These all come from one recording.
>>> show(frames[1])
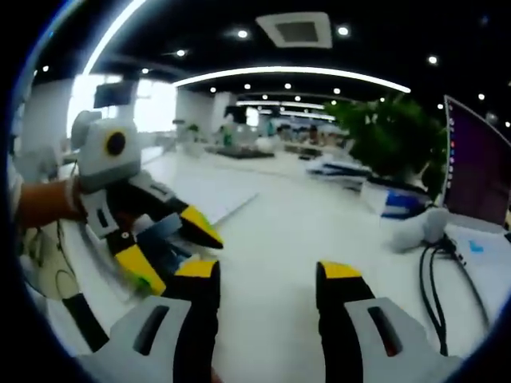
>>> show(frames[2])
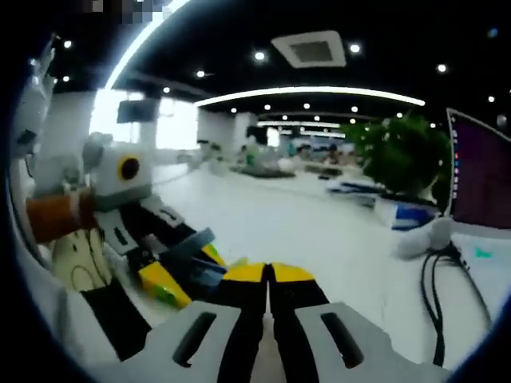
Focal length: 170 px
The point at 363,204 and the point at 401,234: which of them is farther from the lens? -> the point at 363,204
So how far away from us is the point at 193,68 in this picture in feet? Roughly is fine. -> about 10 ft
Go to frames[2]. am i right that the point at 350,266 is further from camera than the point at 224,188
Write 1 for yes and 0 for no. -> 0
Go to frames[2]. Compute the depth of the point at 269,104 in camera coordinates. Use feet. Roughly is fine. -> about 17 ft
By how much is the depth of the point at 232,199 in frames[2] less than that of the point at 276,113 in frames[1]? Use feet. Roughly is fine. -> 15 ft
